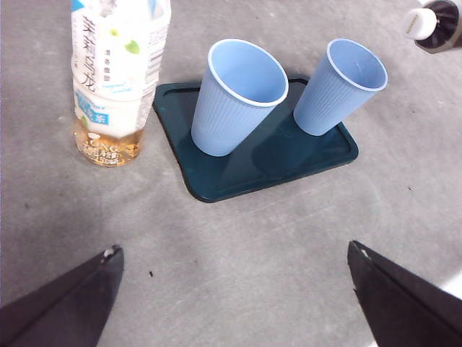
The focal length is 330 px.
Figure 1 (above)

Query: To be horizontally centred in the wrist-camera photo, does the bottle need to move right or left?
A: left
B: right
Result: B
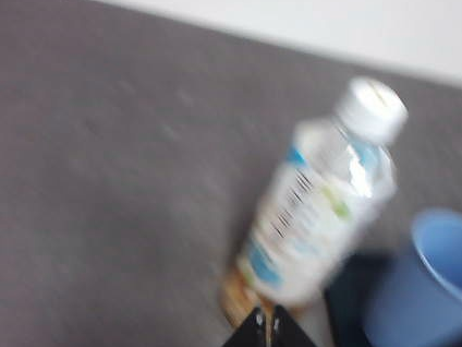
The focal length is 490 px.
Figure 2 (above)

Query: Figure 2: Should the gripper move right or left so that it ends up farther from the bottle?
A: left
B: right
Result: A
